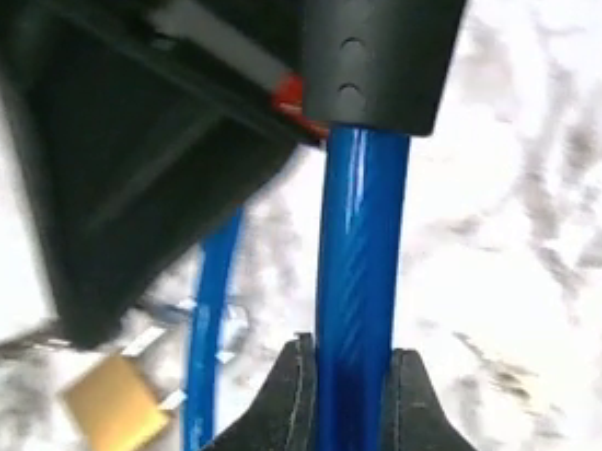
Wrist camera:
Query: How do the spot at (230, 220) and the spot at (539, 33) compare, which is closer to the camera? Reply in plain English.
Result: I'd say the spot at (230, 220).
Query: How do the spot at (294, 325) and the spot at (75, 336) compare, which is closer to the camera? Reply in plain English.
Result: I'd say the spot at (75, 336).
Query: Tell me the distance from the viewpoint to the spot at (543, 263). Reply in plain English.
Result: About 18.1 inches.
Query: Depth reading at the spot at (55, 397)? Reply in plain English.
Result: Roughly 20.6 inches.
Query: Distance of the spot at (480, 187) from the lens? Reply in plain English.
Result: 19.1 inches from the camera.
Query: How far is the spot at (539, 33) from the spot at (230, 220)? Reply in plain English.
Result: Just about 13.8 inches.
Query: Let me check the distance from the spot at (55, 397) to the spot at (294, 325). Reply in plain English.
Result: About 6.0 inches, straight-line.
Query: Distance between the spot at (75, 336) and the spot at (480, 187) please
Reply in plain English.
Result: Just about 12.3 inches.
